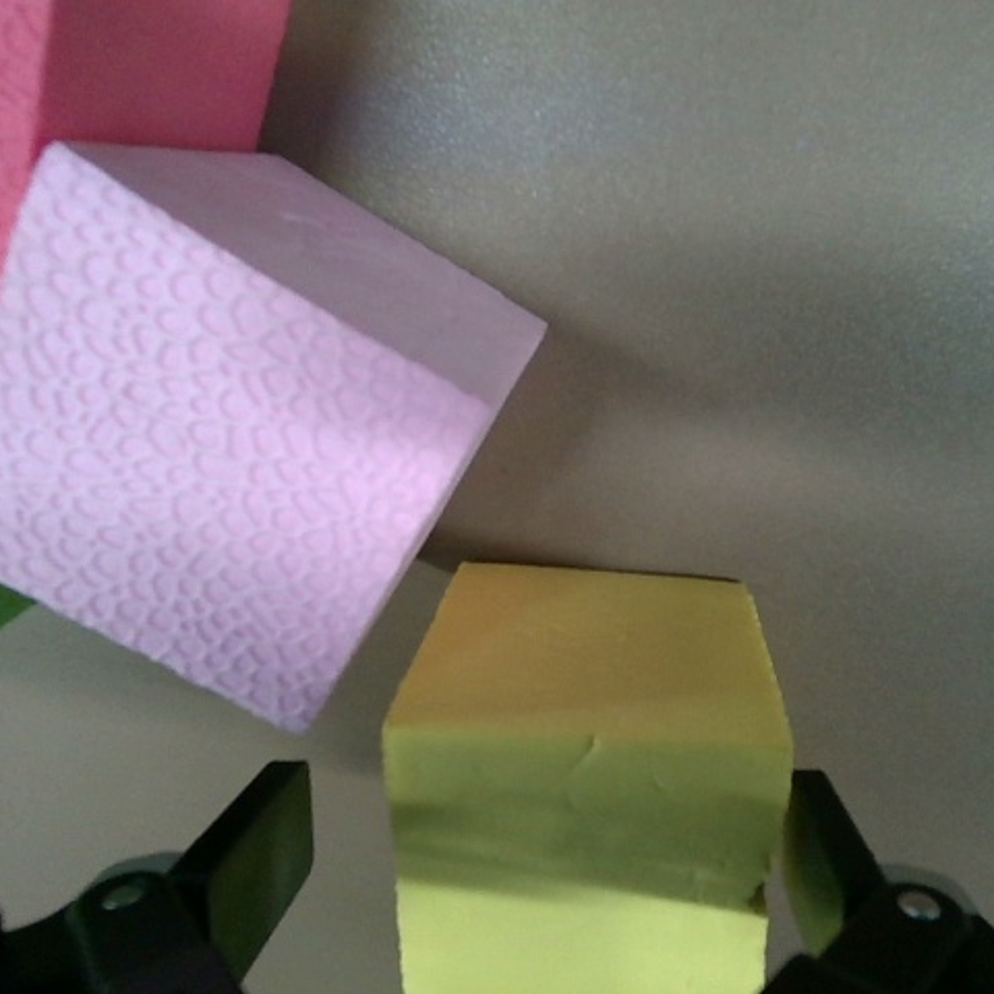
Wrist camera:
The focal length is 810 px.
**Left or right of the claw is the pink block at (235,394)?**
left

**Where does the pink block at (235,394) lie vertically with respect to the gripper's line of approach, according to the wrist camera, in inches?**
up by 3.2 in

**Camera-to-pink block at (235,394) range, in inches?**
3.9 in

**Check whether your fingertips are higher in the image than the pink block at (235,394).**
no

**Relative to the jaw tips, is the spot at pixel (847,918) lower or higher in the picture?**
lower

